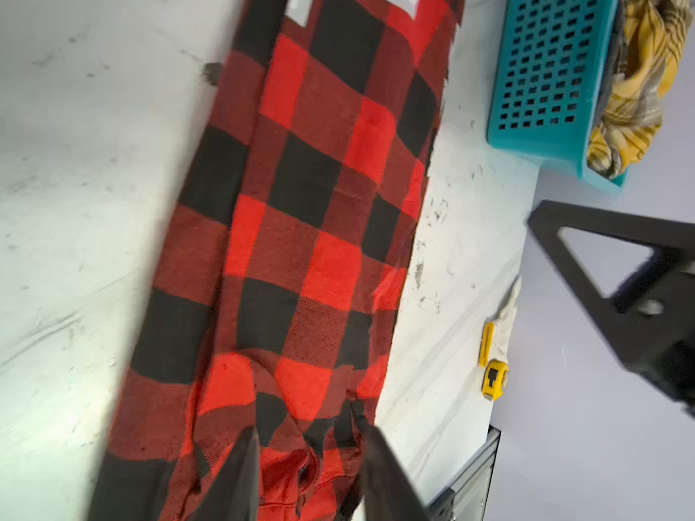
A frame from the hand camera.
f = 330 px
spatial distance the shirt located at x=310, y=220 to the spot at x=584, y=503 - 74.9 cm.
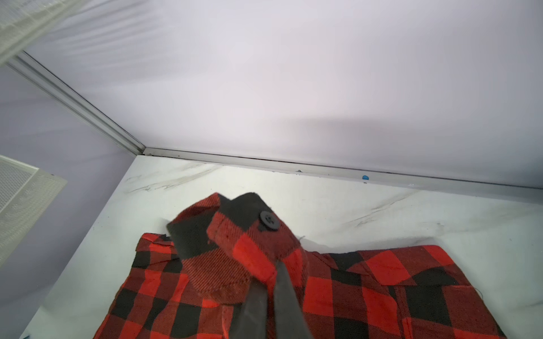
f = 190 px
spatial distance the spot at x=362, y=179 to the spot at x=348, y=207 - 5.7 cm.
